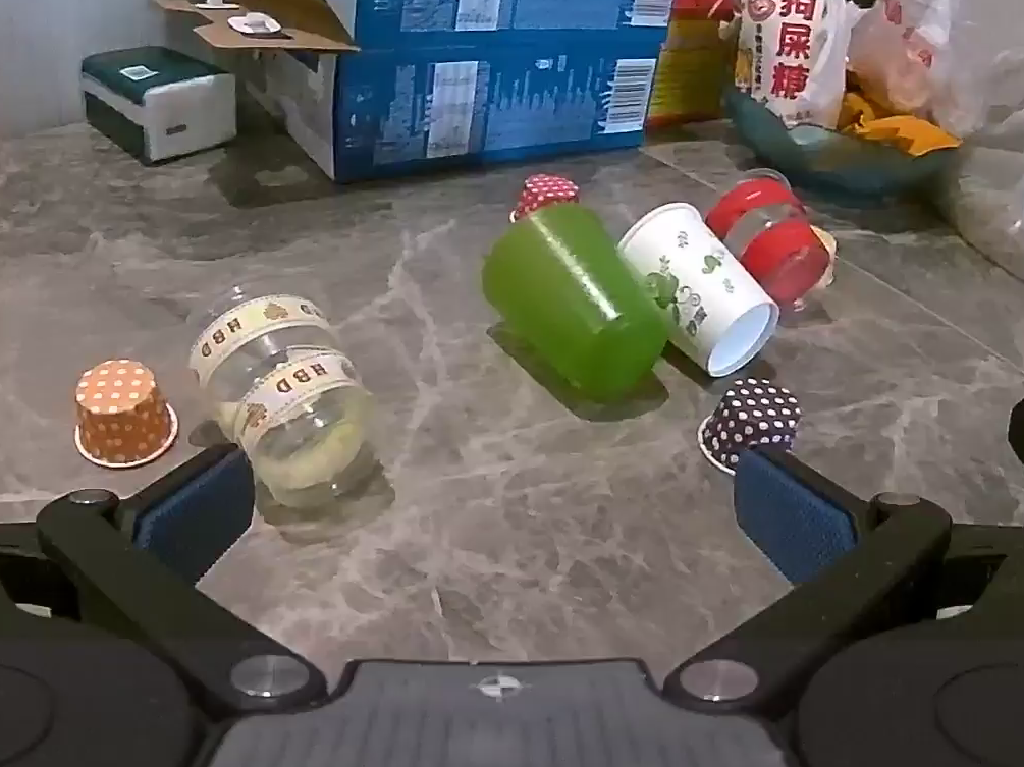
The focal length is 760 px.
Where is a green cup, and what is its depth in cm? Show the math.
Location: (556, 278)
Edges: (513, 223), (641, 378)
Apparent span = √((641 − 513)² + (378 − 223)²) = 201 px
Physical span ≈ 10.1 cm
Distance from the camera = focal length × physical span / apparent span = 760 × 10.1 / 201 = 38.2 cm
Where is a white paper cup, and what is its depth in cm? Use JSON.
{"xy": [721, 316], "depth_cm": 37.4}
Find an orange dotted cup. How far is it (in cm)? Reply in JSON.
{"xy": [126, 421], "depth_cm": 29.1}
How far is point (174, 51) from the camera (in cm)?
62.3
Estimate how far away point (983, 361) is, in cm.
44.1
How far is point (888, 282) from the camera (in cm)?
52.4
